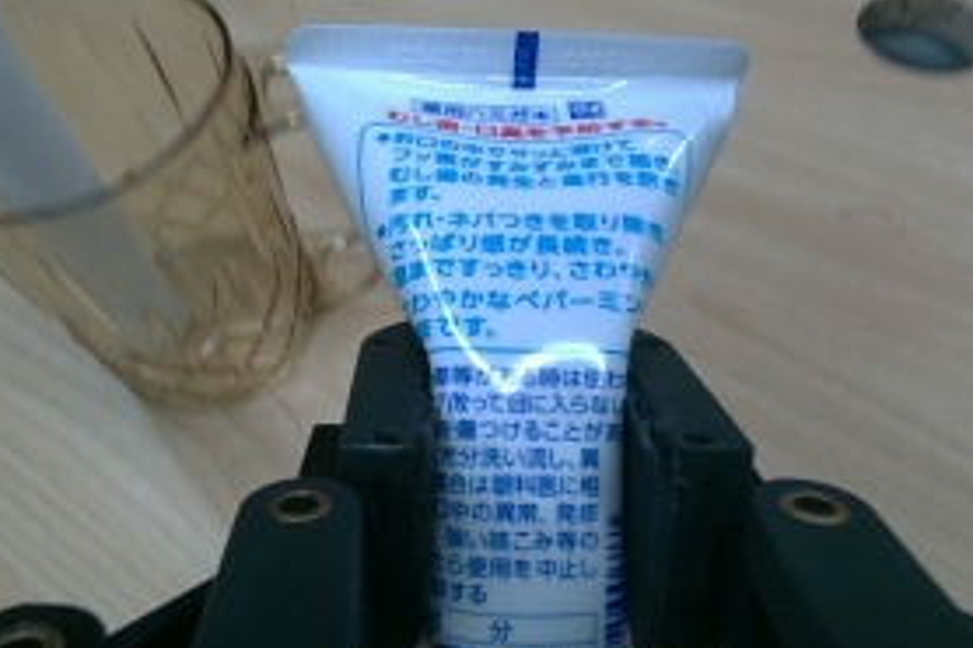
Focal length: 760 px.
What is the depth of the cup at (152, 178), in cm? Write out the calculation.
Real size ≈ 7.4 cm
Edge pixels: (32, 299), (253, 79)
Size in pixels = sqrt((253 - 32)^2 + (299 - 79)^2) = 312 px
Depth = focal length * real size / size in pixels = 760 * 7.4 / 312 = 18.0 cm
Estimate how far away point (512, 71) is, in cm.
9.6
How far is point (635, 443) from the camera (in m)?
0.08
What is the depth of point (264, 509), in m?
0.07
